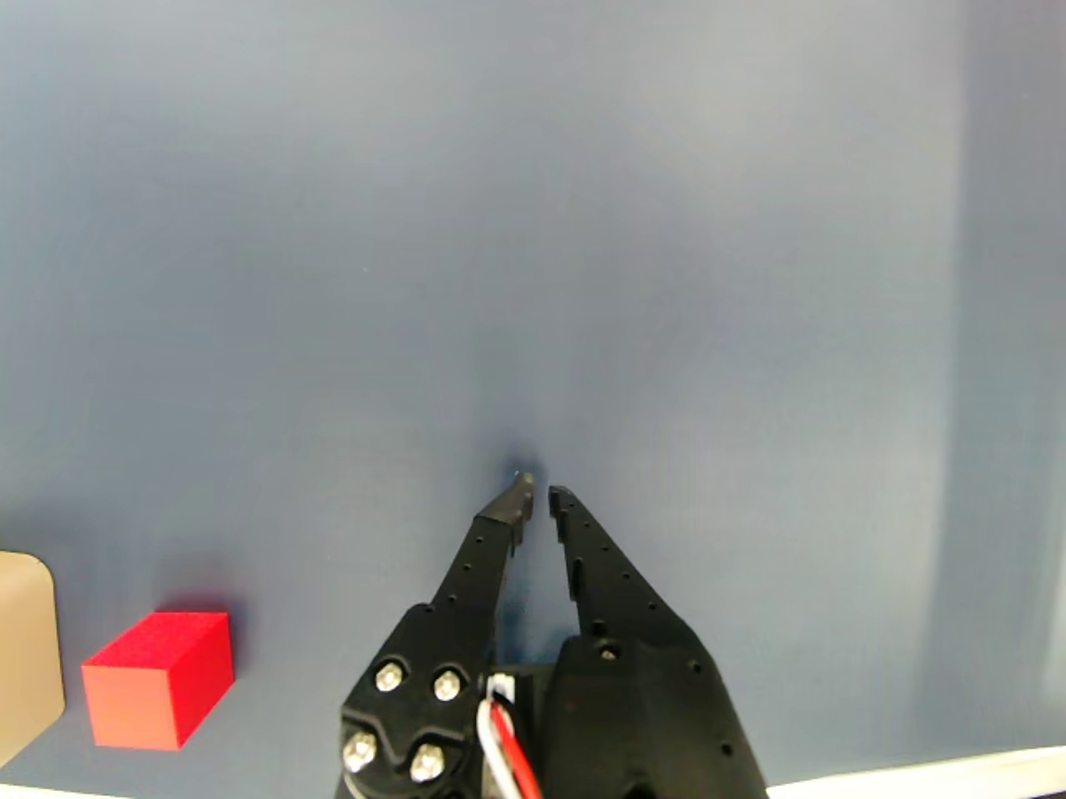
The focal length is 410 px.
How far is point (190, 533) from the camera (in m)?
0.160
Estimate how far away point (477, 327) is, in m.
0.160
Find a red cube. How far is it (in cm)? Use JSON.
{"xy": [157, 679], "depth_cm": 12.4}
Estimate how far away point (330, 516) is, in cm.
16.2
